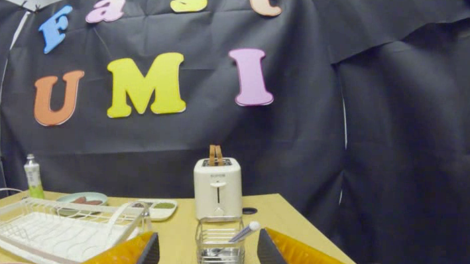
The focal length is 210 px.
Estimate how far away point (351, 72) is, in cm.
68.9
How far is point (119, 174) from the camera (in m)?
0.829
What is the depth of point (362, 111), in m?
0.674
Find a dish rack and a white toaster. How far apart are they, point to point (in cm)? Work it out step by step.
Dish rack: pixel (56, 233), depth ≈ 36.6 cm
White toaster: pixel (218, 195), depth ≈ 51.7 cm
Offset in the image plane ≈ 39.1 cm
Depth offset = 51.7 - 36.6 = 15.1 cm
Distance = √(offset in the image plane² + depth offset²) = √(39.1² + 15.1²) = 41.9 cm
